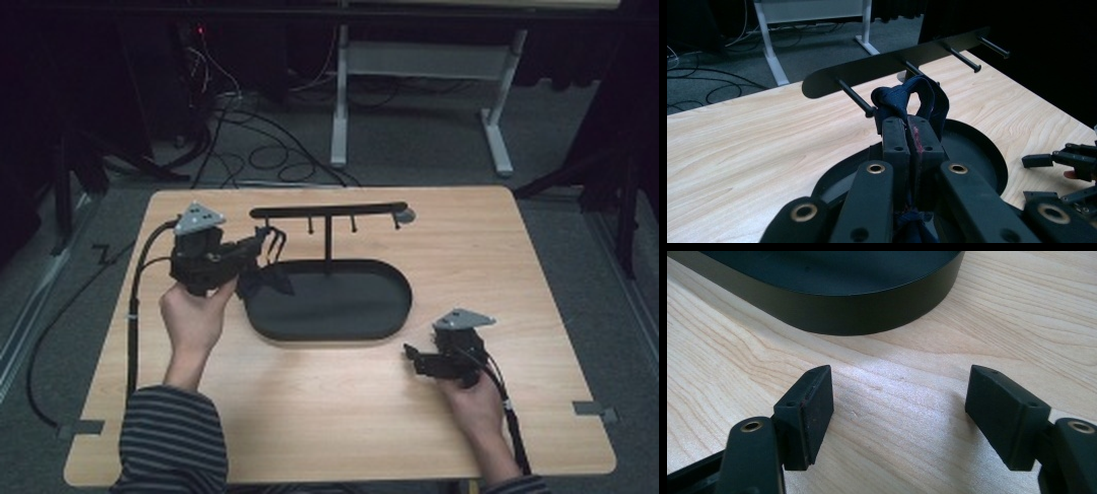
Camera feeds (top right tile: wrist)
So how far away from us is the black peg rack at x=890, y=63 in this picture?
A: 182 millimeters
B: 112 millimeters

A

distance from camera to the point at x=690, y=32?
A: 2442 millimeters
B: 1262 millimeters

B

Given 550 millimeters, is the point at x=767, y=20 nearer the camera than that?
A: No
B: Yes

A

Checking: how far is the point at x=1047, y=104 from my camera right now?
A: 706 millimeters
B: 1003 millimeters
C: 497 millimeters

C

